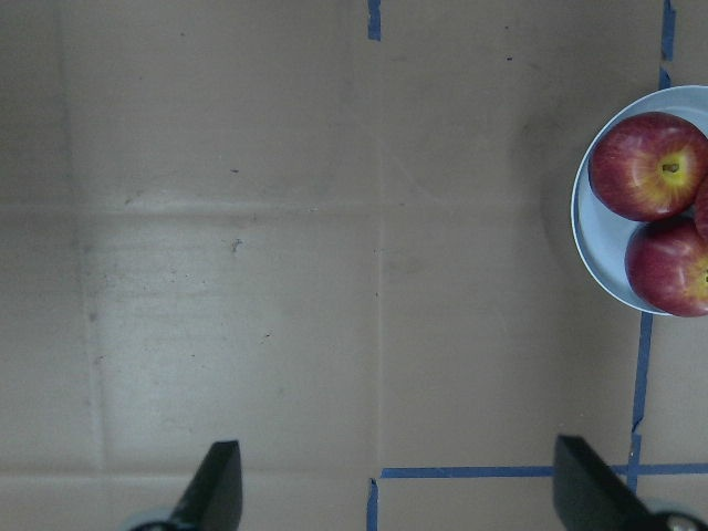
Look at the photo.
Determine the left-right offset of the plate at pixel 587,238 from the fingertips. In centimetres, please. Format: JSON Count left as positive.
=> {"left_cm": -18.0}
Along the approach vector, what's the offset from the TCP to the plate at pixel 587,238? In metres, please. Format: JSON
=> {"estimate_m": 0.276}
